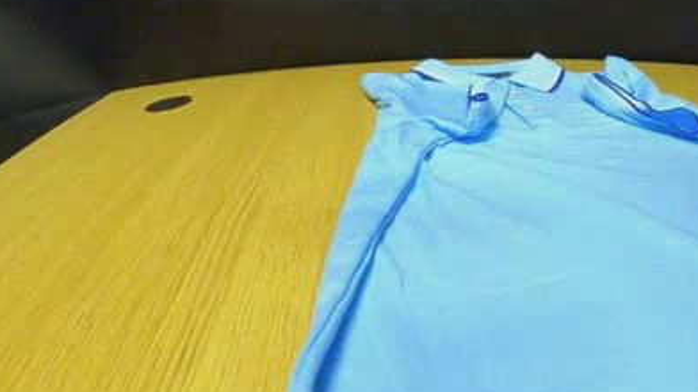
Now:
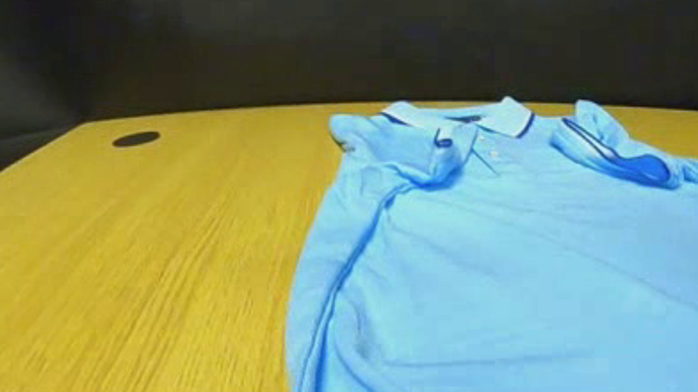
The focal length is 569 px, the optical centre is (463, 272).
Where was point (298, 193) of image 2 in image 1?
[336, 149]
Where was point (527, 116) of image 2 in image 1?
[558, 72]
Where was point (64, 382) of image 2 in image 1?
[116, 338]
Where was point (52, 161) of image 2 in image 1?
[84, 129]
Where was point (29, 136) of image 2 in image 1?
[58, 107]
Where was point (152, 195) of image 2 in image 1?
[189, 156]
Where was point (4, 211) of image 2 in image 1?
[40, 180]
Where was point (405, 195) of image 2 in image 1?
[443, 147]
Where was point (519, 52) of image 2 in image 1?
[547, 12]
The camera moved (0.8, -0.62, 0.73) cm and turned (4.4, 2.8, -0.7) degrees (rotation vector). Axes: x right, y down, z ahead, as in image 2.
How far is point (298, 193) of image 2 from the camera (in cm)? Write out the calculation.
Match in image 1: (336, 149)
Lens distortion: too large to triangulate
Estimated depth ≈ 38.7 cm
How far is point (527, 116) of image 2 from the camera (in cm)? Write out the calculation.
Match in image 1: (558, 72)
Lens distortion: too large to triangulate
Estimated depth ≈ 56.5 cm
